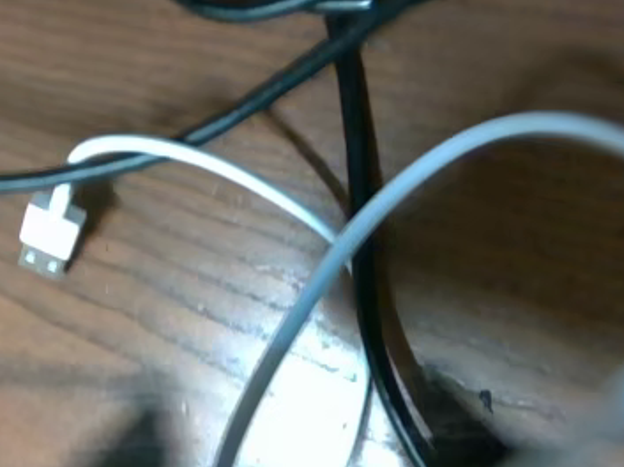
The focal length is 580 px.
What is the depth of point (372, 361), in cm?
12.5
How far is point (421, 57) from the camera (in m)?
0.12
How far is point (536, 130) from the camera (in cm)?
11.5
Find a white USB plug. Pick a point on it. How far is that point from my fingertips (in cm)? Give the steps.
Where the fingertips would meet: pixel (276, 438), depth ≈ 9.5 cm
White USB plug: pixel (53, 220), depth ≈ 14.5 cm
Forward = object depth - fingertip depth = 14.5 - 9.5 = 5.0 cm
Right of the fingertips ≈ -5.7 cm
Down from the fingertips ≈ -3.7 cm
Straight-line distance = √(forward² + right² + down²) = √(5.0² + (-5.7)² + (-3.7)²) = 8.4 cm
